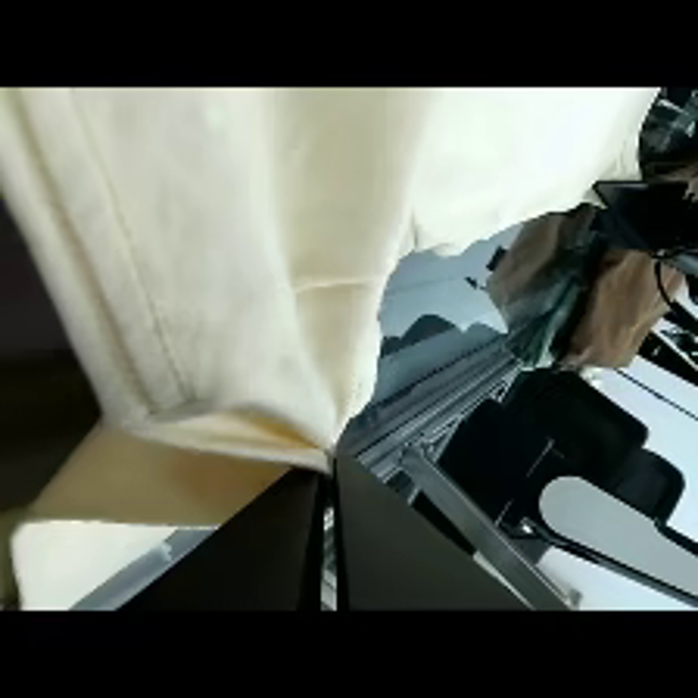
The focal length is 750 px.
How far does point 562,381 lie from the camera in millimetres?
1871

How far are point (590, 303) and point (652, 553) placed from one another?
1.103 feet

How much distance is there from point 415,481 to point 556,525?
172 mm

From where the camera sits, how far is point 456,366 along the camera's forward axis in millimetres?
622

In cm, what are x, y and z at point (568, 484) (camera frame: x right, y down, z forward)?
(20.4, 10.4, 62.9)

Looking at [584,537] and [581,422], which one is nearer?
[584,537]

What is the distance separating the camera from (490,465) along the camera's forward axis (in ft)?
2.13

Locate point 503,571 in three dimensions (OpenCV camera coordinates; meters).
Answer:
(0.112, 0.133, 0.471)

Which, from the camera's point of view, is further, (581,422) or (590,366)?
(581,422)

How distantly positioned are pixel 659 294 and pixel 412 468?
508 millimetres

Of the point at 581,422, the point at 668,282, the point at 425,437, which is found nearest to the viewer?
the point at 425,437

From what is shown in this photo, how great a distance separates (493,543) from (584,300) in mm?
477

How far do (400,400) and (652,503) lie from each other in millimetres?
1497

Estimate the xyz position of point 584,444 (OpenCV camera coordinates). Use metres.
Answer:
(0.626, 0.201, 1.810)

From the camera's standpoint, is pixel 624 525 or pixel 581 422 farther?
pixel 581 422

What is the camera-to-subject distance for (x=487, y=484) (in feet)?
2.12

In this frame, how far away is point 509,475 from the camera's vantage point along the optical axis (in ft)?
2.11

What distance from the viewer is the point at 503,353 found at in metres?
0.80

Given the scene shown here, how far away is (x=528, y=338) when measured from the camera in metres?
0.87

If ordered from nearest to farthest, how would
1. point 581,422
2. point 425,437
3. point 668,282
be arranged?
point 425,437 < point 668,282 < point 581,422

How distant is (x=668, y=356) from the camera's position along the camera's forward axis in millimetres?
2410

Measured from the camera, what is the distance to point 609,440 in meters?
1.78

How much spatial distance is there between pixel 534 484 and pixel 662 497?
4.380 ft
